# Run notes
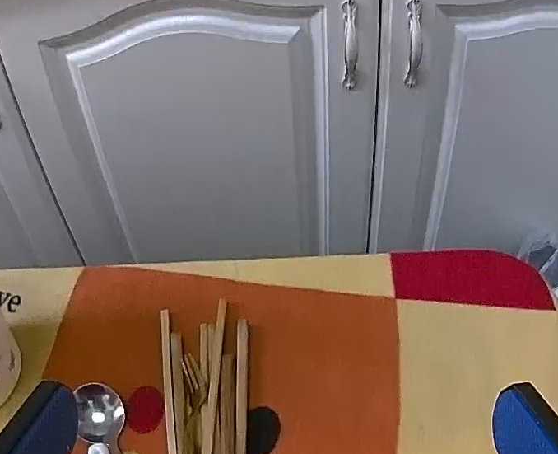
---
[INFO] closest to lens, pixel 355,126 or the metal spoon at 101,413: The metal spoon at 101,413
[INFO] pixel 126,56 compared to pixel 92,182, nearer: Pixel 126,56
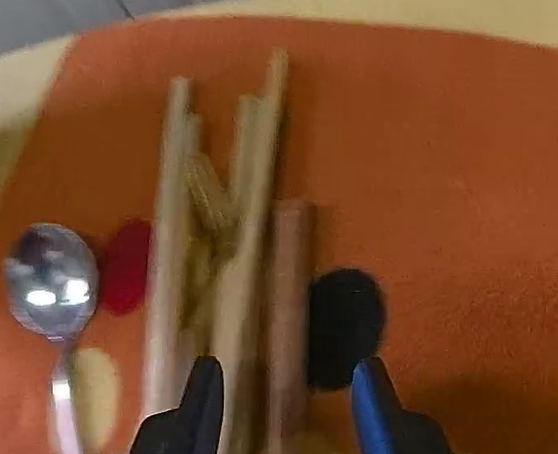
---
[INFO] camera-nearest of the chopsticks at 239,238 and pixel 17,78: The chopsticks at 239,238
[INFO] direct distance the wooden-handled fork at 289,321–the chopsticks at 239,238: 1.2 in
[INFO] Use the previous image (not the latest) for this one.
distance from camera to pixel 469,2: 19.4 in
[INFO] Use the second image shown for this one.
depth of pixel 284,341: 5.8 in
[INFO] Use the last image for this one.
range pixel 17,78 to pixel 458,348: 10.5 in
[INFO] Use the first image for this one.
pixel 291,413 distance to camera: 12.4 in
